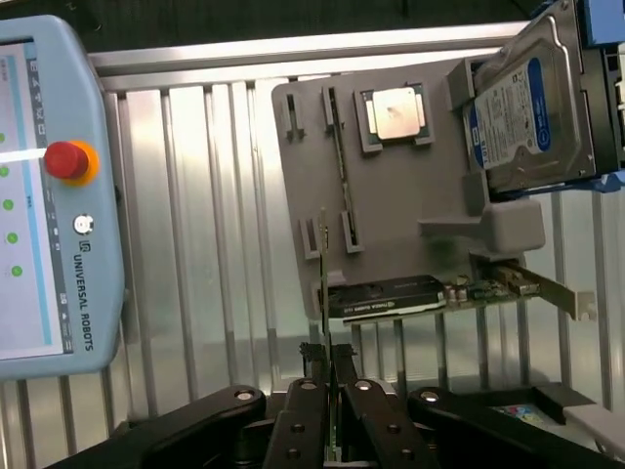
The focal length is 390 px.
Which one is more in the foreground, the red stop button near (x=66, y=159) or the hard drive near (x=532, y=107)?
hard drive

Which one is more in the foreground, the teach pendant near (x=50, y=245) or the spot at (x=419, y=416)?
spot at (x=419, y=416)

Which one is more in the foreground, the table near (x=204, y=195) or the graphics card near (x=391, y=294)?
graphics card

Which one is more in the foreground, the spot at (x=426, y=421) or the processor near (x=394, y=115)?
spot at (x=426, y=421)

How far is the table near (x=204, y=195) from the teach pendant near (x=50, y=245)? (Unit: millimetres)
133

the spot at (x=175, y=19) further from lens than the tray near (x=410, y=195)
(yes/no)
Yes.

